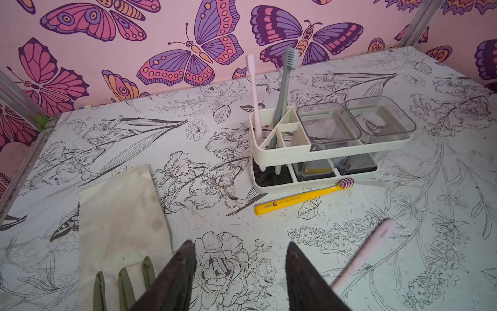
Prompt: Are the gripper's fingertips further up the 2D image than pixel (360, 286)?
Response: yes

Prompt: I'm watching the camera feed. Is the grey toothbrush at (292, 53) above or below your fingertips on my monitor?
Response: above

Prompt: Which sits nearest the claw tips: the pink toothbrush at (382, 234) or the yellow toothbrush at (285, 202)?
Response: yellow toothbrush

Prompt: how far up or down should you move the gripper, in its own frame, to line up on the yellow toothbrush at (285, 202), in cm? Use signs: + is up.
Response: -11.6

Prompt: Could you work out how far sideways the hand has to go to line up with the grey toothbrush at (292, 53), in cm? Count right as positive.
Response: 6.7

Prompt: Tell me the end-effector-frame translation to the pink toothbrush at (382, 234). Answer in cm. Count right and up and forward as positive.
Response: 21.1, -13.1, 11.6

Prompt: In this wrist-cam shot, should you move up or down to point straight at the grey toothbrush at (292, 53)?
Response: up

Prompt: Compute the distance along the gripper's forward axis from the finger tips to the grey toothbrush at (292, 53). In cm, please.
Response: 18.8

